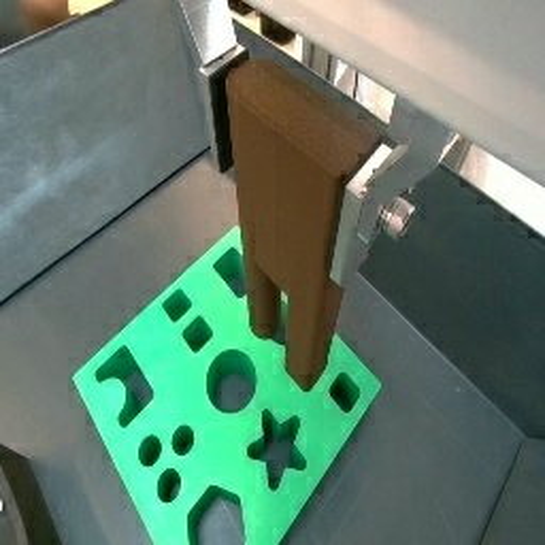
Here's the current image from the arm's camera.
Operator: How far is the spot at (262, 143) from where the picture was taken? Reply in plain English.
Robot: 128mm, roughly.
Operator: What's the depth to the green board near (158, 362)? Reply in plain English.
Robot: Somewhere near 358mm.
Operator: please estimate depth for the spot at (354, 390)
Reply in plain English.
Robot: Somewhere near 357mm.
Operator: For this image, determine the depth of the spot at (37, 294). Reply in plain English.
Robot: The camera is 452mm from the spot at (37, 294).
Operator: Verify: the spot at (305, 458) has smaller depth from the camera than the spot at (171, 194). (Y/N)
Robot: Y
